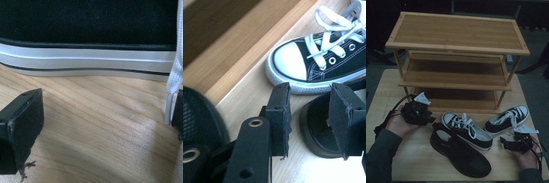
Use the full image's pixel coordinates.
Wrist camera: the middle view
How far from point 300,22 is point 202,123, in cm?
Estimated: 22.7 centimeters.
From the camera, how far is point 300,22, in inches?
That's 11.6 inches.
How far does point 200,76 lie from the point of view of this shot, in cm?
I'd say 26.5 centimeters.
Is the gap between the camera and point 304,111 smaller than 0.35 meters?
Yes.
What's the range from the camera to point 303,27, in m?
Approximately 0.291 meters.
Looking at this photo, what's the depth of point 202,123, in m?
It's about 0.199 meters away.
